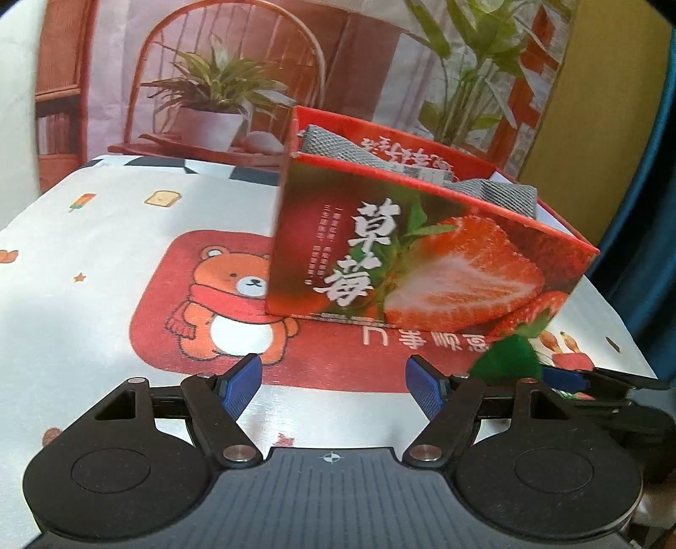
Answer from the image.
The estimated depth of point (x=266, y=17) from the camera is 16.5 inches.
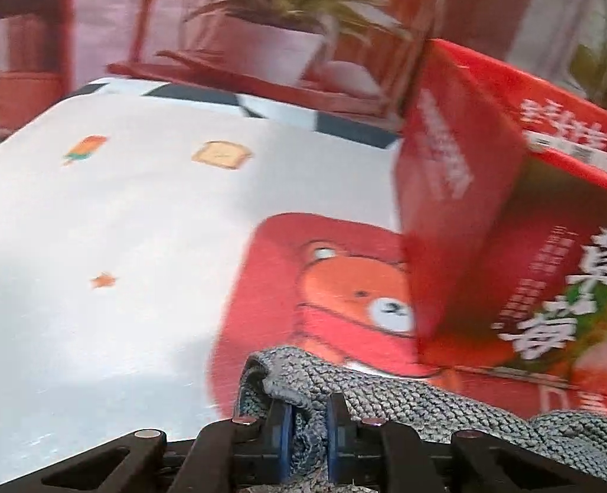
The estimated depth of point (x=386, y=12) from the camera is 20.6 inches.
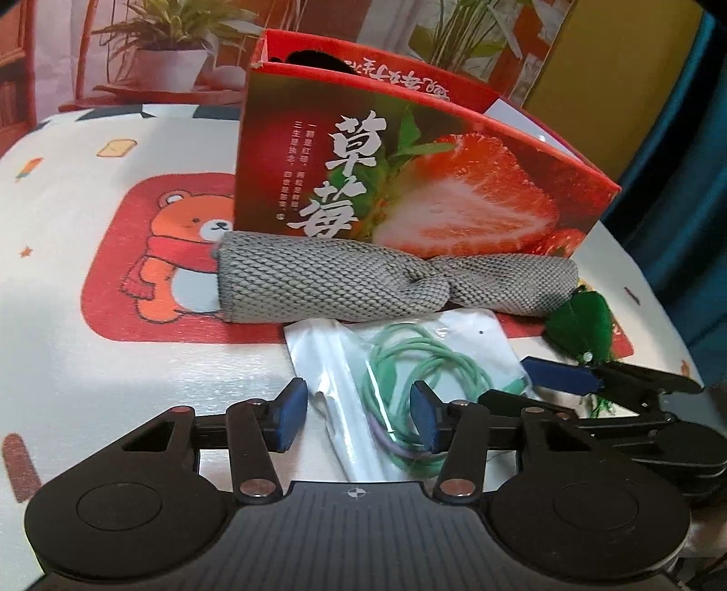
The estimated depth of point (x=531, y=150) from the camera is 7.1 inches.
